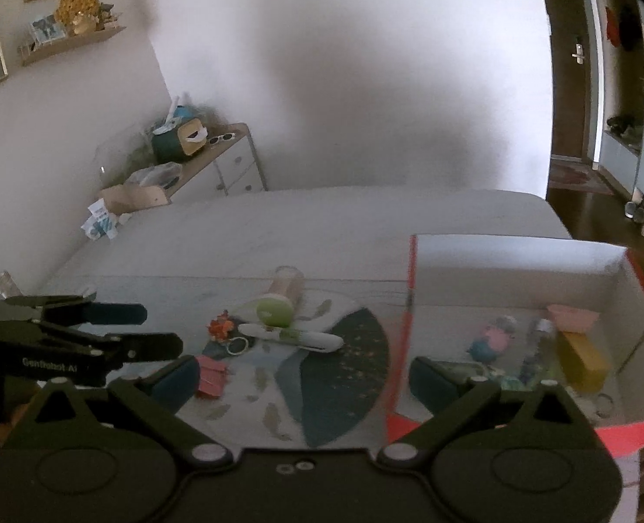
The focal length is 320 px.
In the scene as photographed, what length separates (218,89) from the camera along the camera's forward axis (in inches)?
46.97

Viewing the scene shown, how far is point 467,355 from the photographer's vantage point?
1.045ft

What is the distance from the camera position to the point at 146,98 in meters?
1.089

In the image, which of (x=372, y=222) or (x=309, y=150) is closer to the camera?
(x=372, y=222)

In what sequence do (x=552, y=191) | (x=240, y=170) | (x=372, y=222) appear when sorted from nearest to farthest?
(x=372, y=222) → (x=240, y=170) → (x=552, y=191)

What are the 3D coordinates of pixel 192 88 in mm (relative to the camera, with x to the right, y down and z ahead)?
(-548, -768, 1200)

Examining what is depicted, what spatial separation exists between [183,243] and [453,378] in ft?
2.191

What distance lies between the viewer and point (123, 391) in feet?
0.239

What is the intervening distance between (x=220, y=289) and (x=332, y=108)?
945mm

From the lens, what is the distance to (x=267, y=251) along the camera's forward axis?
1.841 ft

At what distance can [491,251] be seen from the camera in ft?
1.046

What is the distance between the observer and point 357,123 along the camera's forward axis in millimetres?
1186

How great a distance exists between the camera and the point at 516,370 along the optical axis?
0.935 feet

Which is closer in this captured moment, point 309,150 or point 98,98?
point 98,98

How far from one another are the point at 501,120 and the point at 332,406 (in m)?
1.195

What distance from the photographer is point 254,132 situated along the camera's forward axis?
1.296 metres

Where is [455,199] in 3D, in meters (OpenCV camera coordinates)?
(0.254, -0.122, 0.578)

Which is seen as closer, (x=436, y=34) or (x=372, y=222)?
(x=372, y=222)

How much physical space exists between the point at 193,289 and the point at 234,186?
0.771 meters

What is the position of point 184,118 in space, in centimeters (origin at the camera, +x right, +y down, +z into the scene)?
(-53.3, -58.0, 112.5)

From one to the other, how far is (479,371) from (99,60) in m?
1.412

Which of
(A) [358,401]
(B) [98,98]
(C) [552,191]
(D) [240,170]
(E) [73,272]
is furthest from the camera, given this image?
(C) [552,191]

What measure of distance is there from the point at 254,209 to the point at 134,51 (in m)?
1.024
